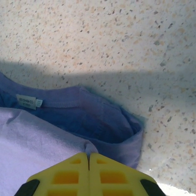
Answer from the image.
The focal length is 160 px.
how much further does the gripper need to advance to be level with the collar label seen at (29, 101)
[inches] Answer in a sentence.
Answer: The forward distance from the fingertips along the approach axis to the collar label seen at (29, 101) is 4.7 in.
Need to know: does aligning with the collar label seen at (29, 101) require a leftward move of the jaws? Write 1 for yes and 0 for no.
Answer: 1
